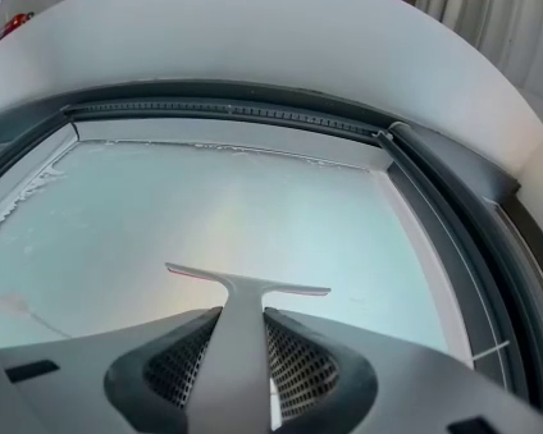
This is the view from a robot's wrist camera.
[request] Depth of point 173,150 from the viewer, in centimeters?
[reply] Roughly 33.9 cm
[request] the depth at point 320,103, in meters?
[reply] Roughly 0.353 m
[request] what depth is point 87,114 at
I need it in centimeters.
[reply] Roughly 28.7 cm
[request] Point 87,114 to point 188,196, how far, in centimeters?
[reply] Roughly 35.9 cm
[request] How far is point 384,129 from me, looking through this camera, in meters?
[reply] Roughly 0.366 m
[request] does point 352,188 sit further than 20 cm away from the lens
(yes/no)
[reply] Yes
